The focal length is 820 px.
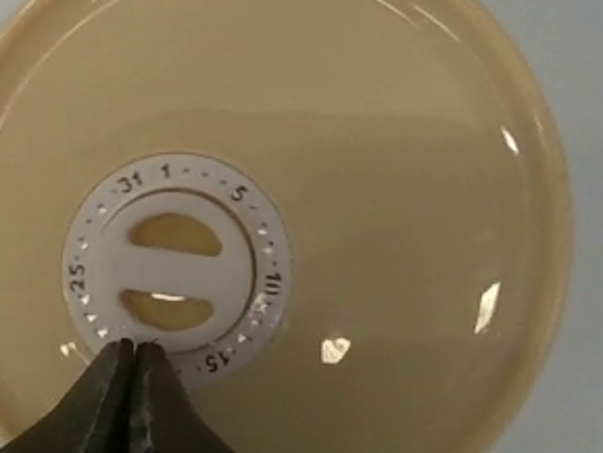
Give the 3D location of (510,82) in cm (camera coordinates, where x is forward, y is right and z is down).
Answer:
(19.4, 4.6, -3.2)

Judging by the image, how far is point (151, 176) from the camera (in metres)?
0.181

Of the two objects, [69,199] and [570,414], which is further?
[570,414]

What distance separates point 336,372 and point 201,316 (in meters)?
0.034

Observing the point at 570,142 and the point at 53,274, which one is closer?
the point at 53,274

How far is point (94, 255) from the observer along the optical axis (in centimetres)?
17.8

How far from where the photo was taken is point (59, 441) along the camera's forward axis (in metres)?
0.091

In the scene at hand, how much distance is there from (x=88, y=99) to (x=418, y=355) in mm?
97

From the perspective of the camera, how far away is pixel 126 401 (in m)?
0.112

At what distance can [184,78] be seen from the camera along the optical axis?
192 millimetres

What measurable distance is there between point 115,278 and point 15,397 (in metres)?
0.040

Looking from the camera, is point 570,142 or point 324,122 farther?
point 570,142

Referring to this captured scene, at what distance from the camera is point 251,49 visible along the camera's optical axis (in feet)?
0.636

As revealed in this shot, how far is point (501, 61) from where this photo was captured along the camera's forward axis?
0.194 meters

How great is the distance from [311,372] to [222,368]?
0.069 ft

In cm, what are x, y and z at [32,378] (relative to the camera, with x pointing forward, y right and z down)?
(18.5, -6.4, 3.6)

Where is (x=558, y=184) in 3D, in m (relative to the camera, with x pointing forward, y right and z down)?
(0.198, 0.057, -0.009)

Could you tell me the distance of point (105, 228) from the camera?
17.9 cm

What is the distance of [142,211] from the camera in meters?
0.179

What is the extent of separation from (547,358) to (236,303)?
81 millimetres

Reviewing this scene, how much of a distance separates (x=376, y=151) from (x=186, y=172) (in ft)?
0.143
